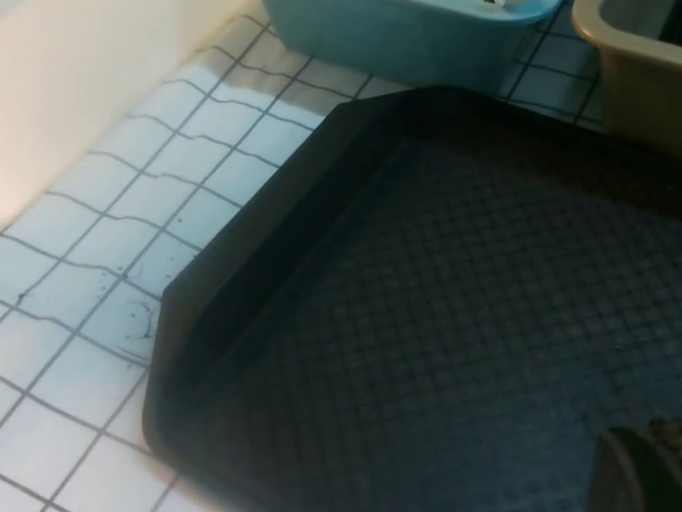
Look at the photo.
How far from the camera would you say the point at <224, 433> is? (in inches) 15.0 in
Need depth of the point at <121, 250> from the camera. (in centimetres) 46.2 cm
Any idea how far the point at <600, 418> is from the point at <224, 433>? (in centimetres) 18.6 cm
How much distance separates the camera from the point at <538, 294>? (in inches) 16.5 in
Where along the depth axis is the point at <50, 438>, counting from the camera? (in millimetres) 389 mm
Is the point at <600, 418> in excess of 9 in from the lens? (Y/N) Y
